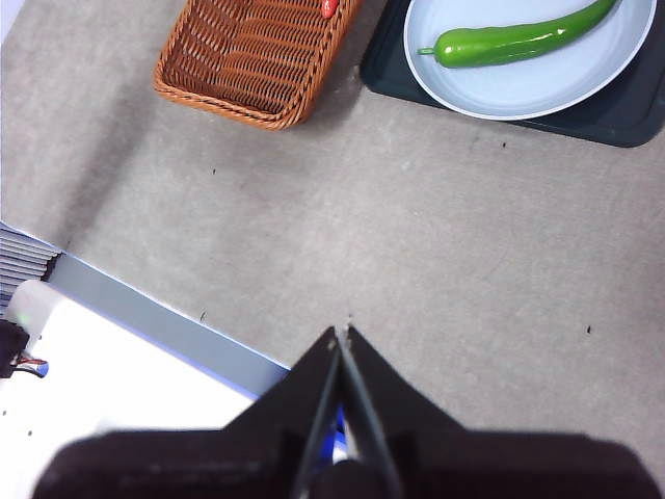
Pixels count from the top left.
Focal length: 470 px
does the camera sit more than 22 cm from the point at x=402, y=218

Yep

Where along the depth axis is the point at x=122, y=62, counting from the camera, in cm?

61.6 cm.

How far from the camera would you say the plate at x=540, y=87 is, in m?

It's about 0.402 m away.

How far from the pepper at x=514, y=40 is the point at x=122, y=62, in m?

roughly 0.491 m

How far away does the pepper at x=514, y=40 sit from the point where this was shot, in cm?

About 39.1 cm.

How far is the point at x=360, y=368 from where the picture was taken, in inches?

It's roughly 4.0 in from the lens.

